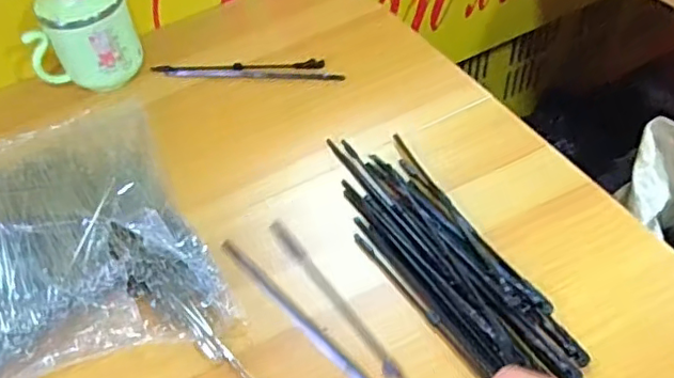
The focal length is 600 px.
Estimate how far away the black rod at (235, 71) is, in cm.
58.9
